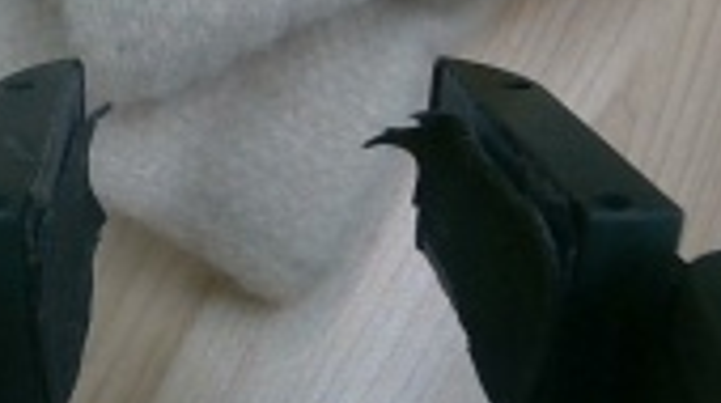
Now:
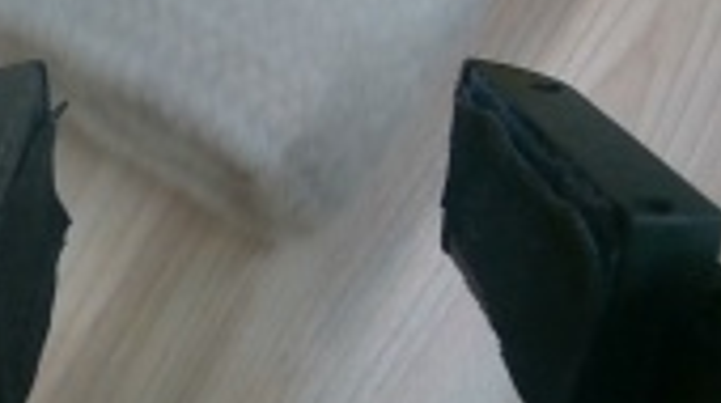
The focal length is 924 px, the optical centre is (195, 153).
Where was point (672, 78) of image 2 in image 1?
[651, 129]
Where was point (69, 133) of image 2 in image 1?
hidden
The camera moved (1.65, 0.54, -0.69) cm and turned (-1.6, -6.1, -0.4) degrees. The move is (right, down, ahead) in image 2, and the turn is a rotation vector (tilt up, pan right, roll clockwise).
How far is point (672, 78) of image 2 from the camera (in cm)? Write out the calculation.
Same point in image 1: (651, 129)
Lens distortion: small
Without the rotation = (651, 129) rotated by (1.6, 6.1, 0.4) degrees = (782, 105)
Disparity in x = 782 - 672 = 110 px
Pixels from centre = 782 - 195 = 587 px
Depth = (focal length * move right - pixels from centre * move ahead) / disparity = (924 * 1.65 - 587 * (-0.69)) / 110 = (1524.6 - (-405.03)) / 110 = 1929.63 / 110 = 17.5 cm
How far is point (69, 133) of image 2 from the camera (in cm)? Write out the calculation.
Same point in image 1: hidden, so can't triangulate
Depth: about 16.7 cm
